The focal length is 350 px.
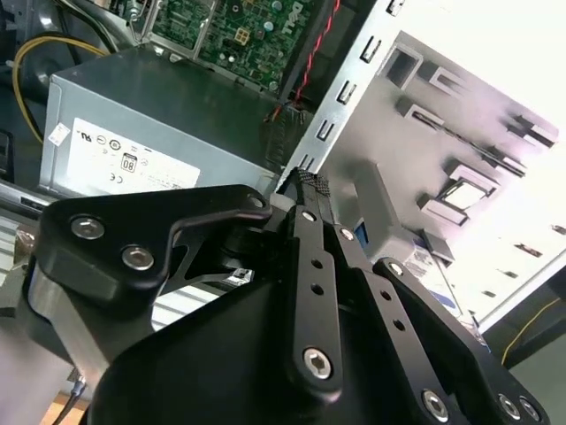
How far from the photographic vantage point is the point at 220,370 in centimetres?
6.4

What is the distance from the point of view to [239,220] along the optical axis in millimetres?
106

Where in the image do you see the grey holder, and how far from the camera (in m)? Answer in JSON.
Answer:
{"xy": [378, 211], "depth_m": 0.297}

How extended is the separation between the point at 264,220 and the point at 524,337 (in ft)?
7.016

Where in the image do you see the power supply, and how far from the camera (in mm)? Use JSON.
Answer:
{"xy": [150, 134], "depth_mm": 205}

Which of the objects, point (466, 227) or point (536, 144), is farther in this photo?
point (466, 227)

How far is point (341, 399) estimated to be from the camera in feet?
0.224

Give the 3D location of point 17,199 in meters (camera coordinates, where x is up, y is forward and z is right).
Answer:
(0.007, 0.222, -0.169)

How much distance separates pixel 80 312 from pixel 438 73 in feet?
1.053

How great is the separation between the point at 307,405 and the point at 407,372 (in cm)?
2.4

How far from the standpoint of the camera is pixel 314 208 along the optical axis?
14.0 cm

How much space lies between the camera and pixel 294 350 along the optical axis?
0.066 metres

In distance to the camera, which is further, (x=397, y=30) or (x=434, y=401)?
(x=397, y=30)

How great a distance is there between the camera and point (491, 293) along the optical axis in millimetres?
476

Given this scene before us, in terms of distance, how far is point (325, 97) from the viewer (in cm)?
17.6

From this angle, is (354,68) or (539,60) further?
(539,60)

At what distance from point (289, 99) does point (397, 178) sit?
22.5 centimetres

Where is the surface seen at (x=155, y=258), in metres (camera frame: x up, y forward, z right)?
(-0.010, 0.076, -0.027)

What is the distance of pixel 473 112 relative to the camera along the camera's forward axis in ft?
1.110
